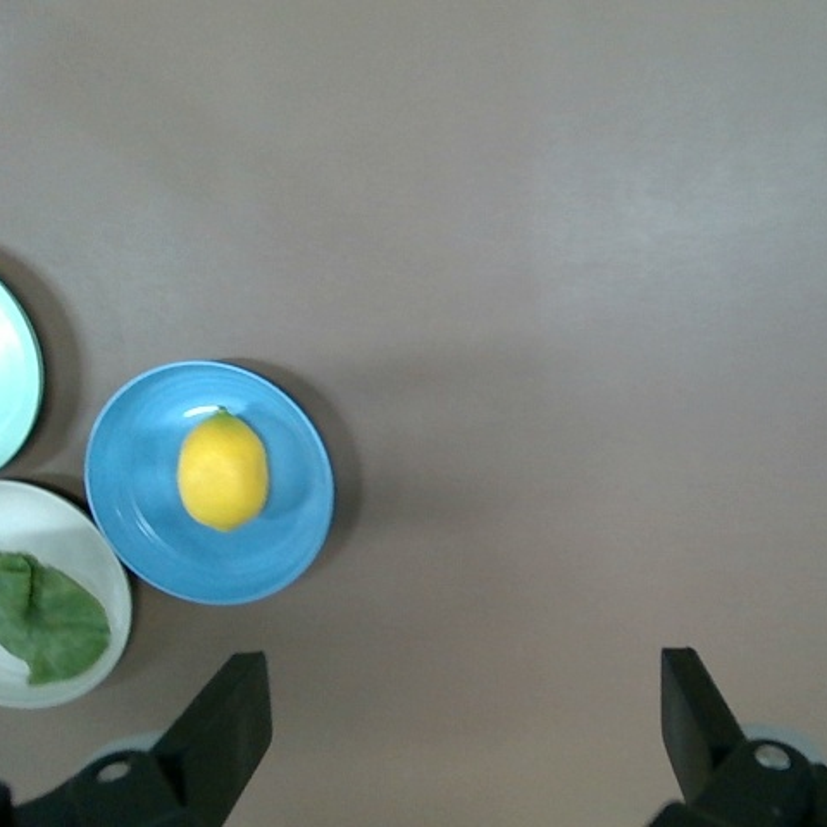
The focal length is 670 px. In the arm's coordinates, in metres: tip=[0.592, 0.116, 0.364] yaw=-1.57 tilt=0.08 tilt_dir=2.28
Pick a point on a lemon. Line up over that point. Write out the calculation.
Lemon: pixel (221, 471)
Spot straight below the gripper: (521, 413)
Error right in the image ≈ -0.214 m
Error up in the image ≈ -0.030 m
Image right, in the arm's axes = (cos(yaw), sin(yaw)) = (cos(-1.57), sin(-1.57)) = (0.001, -1.000)
Image up, in the arm's axes = (-sin(yaw), cos(yaw)) = (1.000, 0.001)
Move = error right × image right + error up × image up = -0.214 × (0.001, -1.000) + (-0.030) × (1.000, 0.001) = (-0.030, 0.214) m
Goal = tip + move = (0.592, 0.116) + (-0.030, 0.214) = (0.562, 0.330) m
Distance to move = √((-0.030)² + 0.214²) = 0.216 m
Lined up before moving (within 0.02 m)? 0.216 ≥ 0.02, so no
